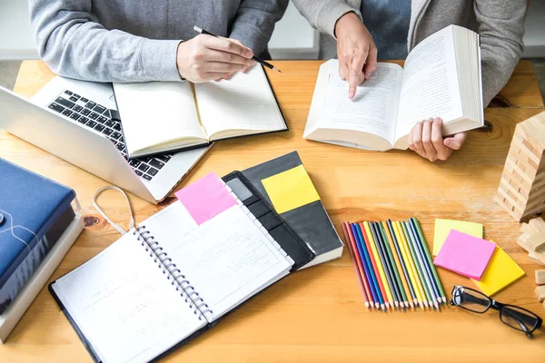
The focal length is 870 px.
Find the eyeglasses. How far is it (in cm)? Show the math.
Location: (504, 309)
Edges: (452, 292), (540, 327)
Apparent span = √((540 − 452)² + (327 − 292)²) = 95 px
Actual span ≈ 15.4 cm
Distance = focal length × actual span ÷ apparent span = 870 × 15.4 ÷ 95 = 141.0 cm
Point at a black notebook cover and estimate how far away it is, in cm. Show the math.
Location: (302, 215)
Edges: (263, 162), (332, 251)
Apparent span = √((332 − 263)² + (251 − 162)²) = 113 px
Actual span ≈ 19.6 cm
Distance = focal length × actual span ÷ apparent span = 870 × 19.6 ÷ 113 = 150.9 cm
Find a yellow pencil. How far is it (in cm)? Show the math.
Location: (410, 266)
Edges: (394, 221), (423, 308)
Apparent span = √((423 − 394)² + (308 − 221)²) = 92 px
Actual span ≈ 15.2 cm
Distance = focal length × actual span ÷ apparent span = 870 × 15.2 ÷ 92 = 143.7 cm
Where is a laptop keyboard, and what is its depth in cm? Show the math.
Location: (107, 129)
Edges: (60, 94), (158, 171)
Apparent span = √((158 − 60)² + (171 − 94)²) = 125 px
Actual span ≈ 23.9 cm
Distance = focal length × actual span ÷ apparent span = 870 × 23.9 ÷ 125 = 166.3 cm
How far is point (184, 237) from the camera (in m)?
1.478
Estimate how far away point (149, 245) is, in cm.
146.8
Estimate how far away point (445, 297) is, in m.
1.428
